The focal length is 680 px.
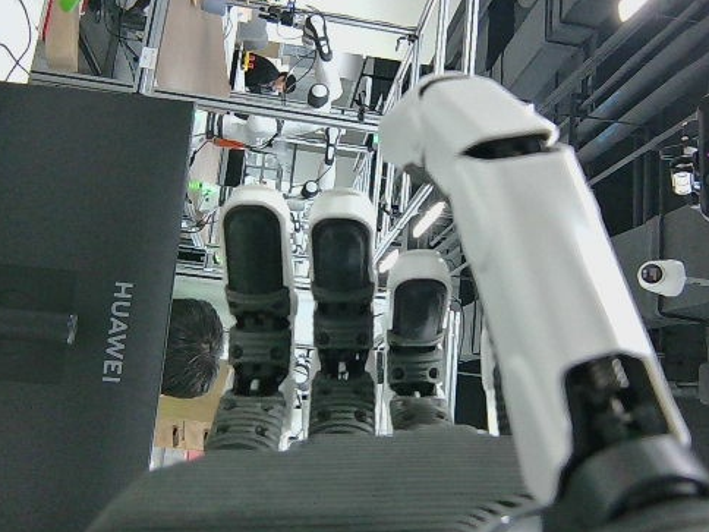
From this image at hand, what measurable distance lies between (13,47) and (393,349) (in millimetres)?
1283

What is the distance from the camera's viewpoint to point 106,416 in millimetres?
720

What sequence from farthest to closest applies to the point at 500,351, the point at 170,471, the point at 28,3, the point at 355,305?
the point at 28,3, the point at 355,305, the point at 170,471, the point at 500,351

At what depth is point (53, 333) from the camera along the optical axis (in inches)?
25.96

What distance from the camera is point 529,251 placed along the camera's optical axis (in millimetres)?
102

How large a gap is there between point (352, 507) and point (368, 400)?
71 mm

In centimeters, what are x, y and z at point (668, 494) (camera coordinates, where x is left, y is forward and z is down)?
(-4.0, 8.6, 2.9)

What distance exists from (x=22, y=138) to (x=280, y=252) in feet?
2.257

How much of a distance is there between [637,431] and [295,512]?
86 mm

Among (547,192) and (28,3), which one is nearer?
(547,192)

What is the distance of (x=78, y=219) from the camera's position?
2.443 ft

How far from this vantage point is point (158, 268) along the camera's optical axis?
745 mm

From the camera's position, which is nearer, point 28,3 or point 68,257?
point 68,257

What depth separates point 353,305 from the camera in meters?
0.206

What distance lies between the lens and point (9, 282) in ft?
2.394

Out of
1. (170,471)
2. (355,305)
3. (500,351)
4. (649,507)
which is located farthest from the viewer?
(355,305)

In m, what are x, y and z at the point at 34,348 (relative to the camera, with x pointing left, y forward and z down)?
(0.338, 0.723, 0.087)

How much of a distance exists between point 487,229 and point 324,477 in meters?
0.090

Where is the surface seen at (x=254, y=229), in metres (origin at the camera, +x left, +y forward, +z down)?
(0.026, 0.174, -0.009)

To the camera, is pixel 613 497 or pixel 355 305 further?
pixel 355 305

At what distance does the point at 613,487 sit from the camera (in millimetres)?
86

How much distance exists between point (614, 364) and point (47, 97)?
2.624 ft

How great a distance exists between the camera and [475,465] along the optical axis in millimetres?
136
